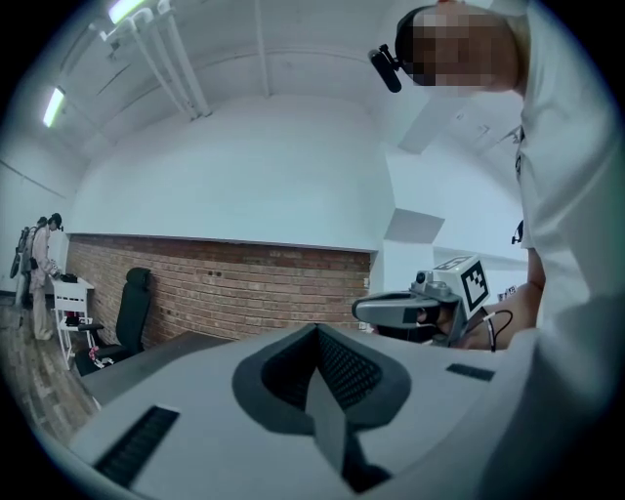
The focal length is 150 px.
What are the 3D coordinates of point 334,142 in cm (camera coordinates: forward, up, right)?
(104.1, 88.9, 17.3)

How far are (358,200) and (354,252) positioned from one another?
1.191 ft

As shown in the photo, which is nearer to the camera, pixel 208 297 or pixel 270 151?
pixel 208 297

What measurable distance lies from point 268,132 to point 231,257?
106.7 centimetres

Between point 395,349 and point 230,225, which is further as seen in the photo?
point 230,225

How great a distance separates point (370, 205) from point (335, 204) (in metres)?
0.252

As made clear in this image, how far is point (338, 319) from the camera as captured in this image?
3.086ft

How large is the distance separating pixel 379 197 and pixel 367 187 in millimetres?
141

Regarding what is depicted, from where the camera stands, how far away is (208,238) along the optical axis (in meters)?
0.842

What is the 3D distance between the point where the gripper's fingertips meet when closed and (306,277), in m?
0.876

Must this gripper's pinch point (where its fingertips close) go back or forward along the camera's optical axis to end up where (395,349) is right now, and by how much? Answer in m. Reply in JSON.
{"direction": "back", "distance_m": 0.046}

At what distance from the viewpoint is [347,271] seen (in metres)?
1.000

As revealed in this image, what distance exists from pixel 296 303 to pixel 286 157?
104.3 centimetres

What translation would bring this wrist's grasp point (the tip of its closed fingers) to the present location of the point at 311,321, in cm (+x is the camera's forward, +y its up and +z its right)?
(81.5, -42.4, -2.3)

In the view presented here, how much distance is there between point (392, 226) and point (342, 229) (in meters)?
0.301

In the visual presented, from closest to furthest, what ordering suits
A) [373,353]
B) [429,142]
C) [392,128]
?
[373,353] < [429,142] < [392,128]

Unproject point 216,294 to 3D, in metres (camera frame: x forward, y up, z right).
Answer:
(0.906, -0.311, -0.683)

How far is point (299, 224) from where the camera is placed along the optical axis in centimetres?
89.0

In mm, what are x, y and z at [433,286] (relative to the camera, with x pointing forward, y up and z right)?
(176, -53, 174)

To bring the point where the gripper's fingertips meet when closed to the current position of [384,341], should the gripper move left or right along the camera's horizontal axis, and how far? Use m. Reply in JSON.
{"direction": "right", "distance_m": 0.035}

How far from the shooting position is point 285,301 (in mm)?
939

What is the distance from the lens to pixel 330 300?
3.150 feet

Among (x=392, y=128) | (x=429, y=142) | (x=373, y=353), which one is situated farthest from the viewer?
(x=392, y=128)

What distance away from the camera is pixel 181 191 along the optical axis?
0.874m

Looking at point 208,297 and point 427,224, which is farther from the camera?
point 208,297

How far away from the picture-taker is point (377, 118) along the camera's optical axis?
3.454 feet

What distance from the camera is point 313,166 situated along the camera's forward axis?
3.203 ft
